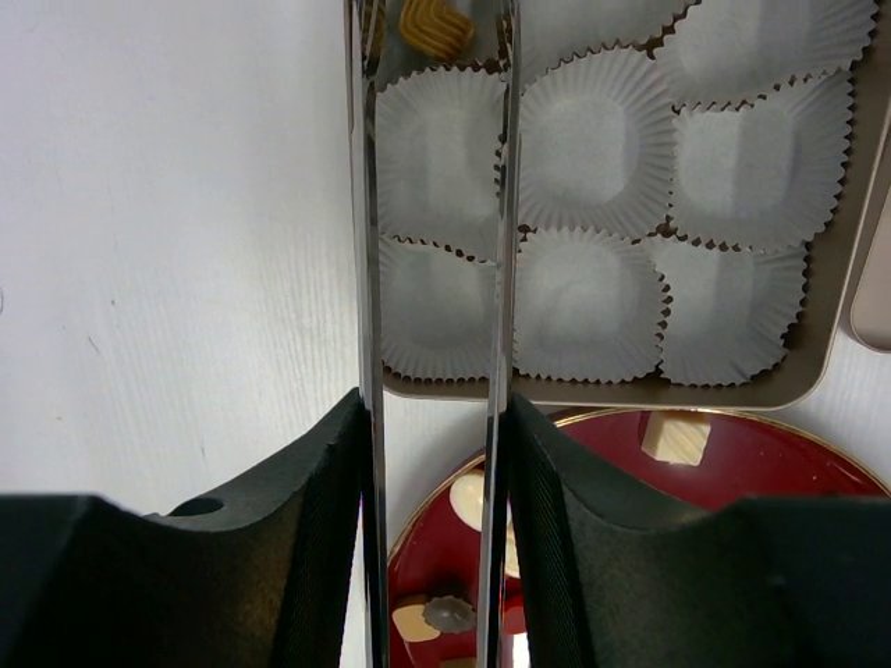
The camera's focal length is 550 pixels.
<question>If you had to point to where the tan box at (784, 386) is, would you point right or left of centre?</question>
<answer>right</answer>
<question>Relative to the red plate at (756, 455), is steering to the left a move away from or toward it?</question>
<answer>away from</answer>
